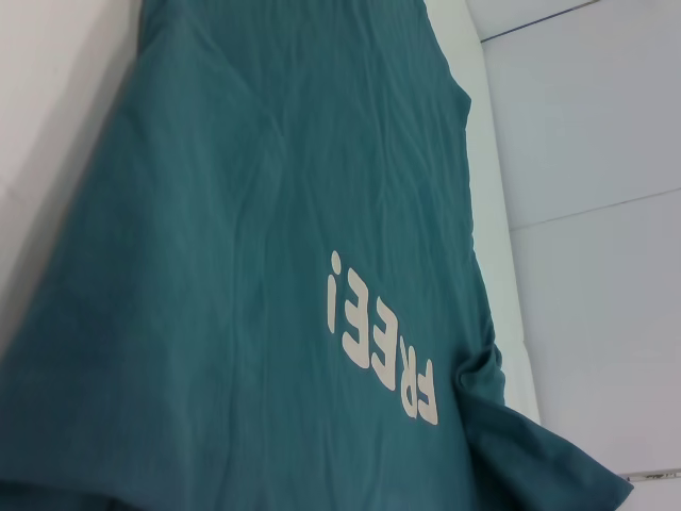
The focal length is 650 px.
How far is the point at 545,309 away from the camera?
3.049ft

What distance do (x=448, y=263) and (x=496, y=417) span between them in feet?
0.45

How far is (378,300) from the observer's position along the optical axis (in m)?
0.40

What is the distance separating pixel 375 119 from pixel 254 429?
11.86 inches

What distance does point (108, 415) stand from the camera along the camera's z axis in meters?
0.15

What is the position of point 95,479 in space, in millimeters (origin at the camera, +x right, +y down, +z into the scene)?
(-52, 48, 144)

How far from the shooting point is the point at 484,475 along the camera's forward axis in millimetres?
515

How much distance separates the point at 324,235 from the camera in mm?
344

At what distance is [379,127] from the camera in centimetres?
48.3

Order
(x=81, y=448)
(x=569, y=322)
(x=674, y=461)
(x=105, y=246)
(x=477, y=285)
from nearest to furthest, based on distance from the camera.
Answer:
(x=81, y=448) < (x=105, y=246) < (x=477, y=285) < (x=674, y=461) < (x=569, y=322)

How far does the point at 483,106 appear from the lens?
101.2 centimetres

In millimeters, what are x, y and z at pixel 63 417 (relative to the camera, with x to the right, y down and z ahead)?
(-60, 35, 147)

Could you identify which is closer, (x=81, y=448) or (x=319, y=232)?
(x=81, y=448)

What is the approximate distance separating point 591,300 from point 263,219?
2.420ft

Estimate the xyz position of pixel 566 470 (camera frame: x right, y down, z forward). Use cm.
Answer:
(17.3, 15.6, 48.7)

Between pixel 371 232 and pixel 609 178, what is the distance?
670 millimetres

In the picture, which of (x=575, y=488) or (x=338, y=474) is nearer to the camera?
(x=338, y=474)

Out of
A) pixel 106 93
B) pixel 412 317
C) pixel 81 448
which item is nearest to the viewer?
pixel 81 448

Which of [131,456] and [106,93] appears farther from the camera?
[106,93]

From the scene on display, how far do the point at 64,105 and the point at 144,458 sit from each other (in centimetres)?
10.8

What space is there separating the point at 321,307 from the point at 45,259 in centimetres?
16.2

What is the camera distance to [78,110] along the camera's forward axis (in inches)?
7.98

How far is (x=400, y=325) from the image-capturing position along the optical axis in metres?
0.42
